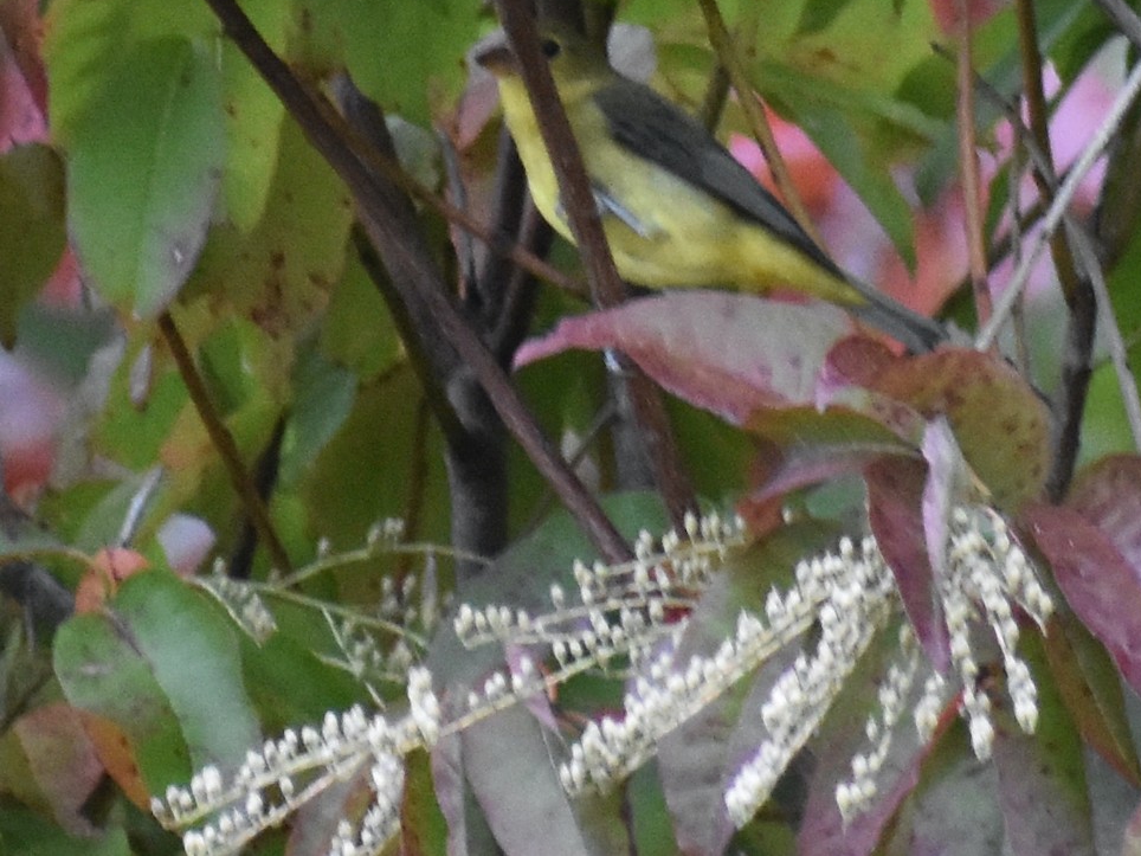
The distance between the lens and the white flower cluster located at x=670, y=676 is 0.765 m.
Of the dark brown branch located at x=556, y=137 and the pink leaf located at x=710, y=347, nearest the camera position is the pink leaf.
